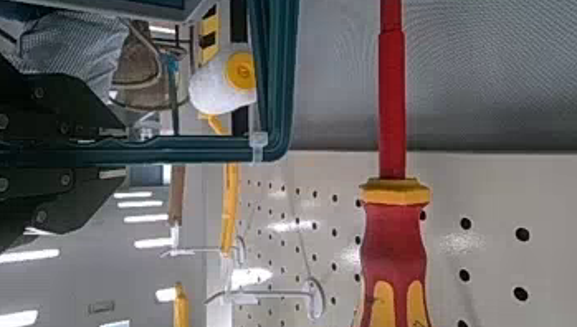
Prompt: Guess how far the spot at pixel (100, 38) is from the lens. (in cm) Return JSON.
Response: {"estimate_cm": 106.7}

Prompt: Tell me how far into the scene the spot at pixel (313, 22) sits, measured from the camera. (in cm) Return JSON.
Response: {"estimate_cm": 38.4}

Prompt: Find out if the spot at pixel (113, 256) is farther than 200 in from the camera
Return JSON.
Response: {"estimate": false}

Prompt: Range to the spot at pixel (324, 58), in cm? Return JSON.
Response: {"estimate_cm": 36.7}

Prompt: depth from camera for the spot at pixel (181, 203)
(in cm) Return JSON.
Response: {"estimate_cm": 44.4}

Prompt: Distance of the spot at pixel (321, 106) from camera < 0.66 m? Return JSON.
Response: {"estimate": true}

